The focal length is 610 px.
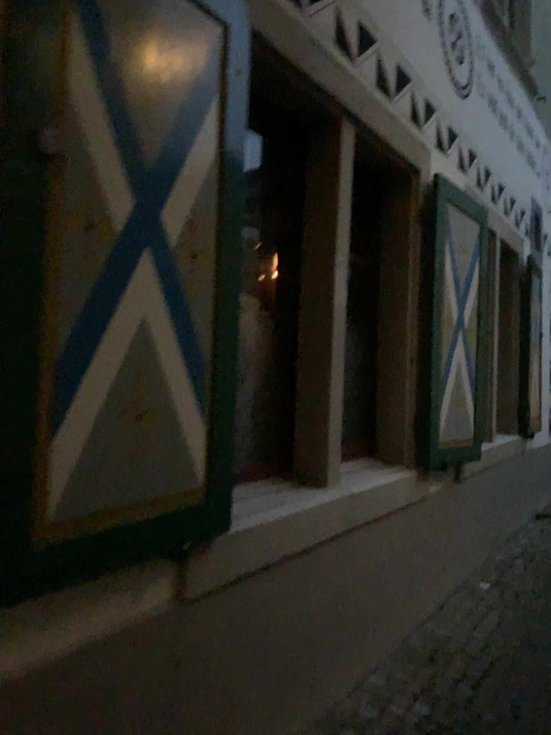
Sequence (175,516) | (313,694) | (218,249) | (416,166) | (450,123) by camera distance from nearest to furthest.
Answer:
(175,516) → (218,249) → (313,694) → (416,166) → (450,123)

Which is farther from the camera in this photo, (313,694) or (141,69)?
(313,694)

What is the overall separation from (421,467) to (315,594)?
112 cm

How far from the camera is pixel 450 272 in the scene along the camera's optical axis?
3.35m

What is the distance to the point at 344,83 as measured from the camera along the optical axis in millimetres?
2467

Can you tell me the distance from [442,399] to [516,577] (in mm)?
1468

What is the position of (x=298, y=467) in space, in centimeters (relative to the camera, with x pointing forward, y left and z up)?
(248, -10, -44)

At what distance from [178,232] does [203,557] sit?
901 millimetres

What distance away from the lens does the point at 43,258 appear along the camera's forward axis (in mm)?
1205

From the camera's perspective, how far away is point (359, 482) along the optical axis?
267cm

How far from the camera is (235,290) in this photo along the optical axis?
5.81ft

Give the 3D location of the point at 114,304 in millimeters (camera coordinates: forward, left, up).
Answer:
(1383, 361, 125)

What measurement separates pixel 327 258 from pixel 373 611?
5.12 ft

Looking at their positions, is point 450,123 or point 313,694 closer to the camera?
point 313,694

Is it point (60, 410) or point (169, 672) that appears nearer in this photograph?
point (60, 410)

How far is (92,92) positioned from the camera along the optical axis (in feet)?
4.29

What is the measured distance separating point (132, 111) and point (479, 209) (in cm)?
282

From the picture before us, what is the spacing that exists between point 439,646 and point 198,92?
104 inches

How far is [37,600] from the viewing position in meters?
1.31

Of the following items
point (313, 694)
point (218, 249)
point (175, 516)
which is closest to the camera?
point (175, 516)

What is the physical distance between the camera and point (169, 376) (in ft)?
5.05

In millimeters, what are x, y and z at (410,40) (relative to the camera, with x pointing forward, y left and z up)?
(3059, -681, 1597)

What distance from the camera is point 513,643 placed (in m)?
3.00
